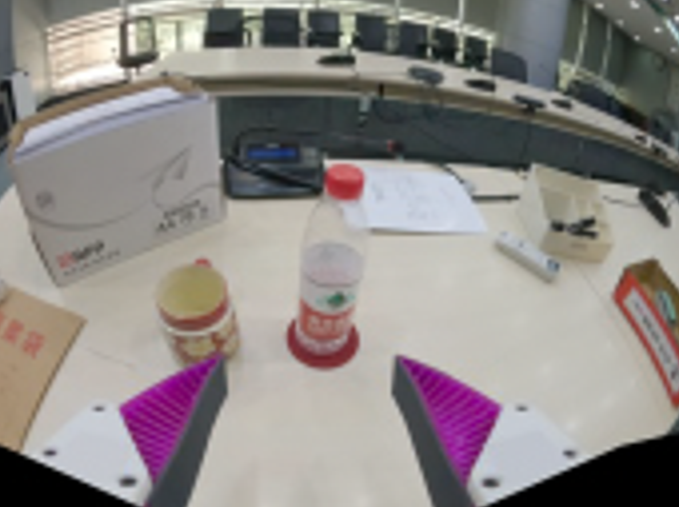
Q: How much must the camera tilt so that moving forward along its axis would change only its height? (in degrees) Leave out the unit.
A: 49
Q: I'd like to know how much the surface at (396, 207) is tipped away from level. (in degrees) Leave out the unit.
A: 5
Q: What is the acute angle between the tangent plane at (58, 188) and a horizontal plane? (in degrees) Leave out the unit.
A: 89
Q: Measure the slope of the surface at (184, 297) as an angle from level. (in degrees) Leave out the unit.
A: 1
